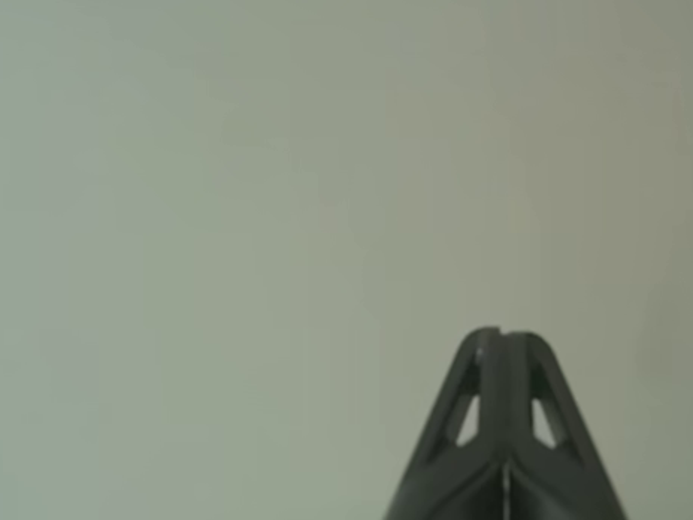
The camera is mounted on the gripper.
Operator: how far away is pixel (156, 212) from the camera in this shot
1: 104 inches
2: 52 inches
3: 26 inches
Robot: 3
Operator: Could you estimate how much farther pixel (247, 434) is from the camera than pixel (248, 181)?
1: 3 inches
2: 2 inches
3: 5 inches
Robot: 3
Operator: So which is further, pixel (616, 277) or pixel (287, 462)?
1: pixel (287, 462)
2: pixel (616, 277)
Robot: 1
Operator: How far from the camera would you say pixel (179, 91) is?
1: 81 inches
2: 54 inches
3: 24 inches
4: 36 inches
Robot: 3
Operator: Could you estimate how far pixel (118, 278) is from the camera?
1: 104 inches
2: 42 inches
3: 66 inches
4: 27 inches
Robot: 4
